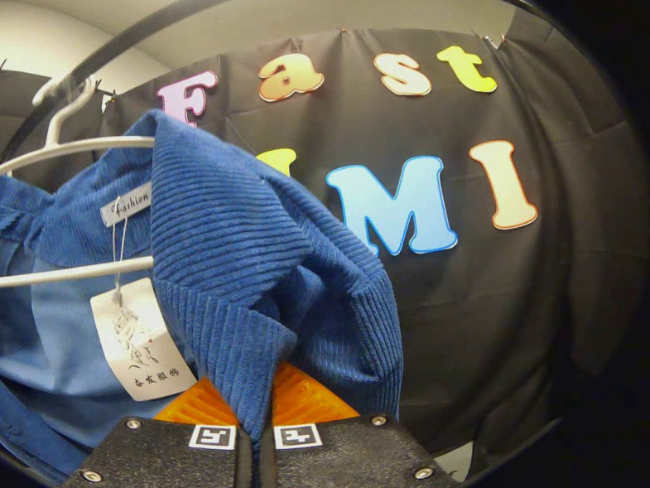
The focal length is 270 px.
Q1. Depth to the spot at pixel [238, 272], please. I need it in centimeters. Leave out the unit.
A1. 9.3

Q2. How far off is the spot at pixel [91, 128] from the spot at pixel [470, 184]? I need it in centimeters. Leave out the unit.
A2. 140.6

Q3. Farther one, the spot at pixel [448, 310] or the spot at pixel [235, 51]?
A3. spot at pixel [235, 51]

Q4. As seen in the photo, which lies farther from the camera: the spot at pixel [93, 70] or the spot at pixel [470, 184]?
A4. spot at pixel [470, 184]

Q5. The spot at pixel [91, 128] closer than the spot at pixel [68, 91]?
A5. no

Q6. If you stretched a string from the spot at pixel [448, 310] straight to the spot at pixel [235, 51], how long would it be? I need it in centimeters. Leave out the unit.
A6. 125.9

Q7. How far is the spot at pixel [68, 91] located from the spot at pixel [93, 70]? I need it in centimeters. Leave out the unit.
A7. 3.4

